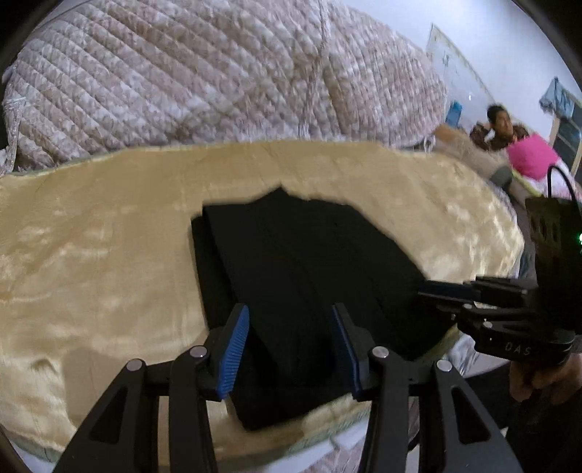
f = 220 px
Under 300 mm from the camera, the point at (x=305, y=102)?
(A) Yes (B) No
B
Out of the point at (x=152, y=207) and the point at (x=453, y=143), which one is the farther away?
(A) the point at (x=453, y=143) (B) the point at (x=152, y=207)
A
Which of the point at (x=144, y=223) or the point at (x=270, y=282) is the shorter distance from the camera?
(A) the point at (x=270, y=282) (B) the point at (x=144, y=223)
A
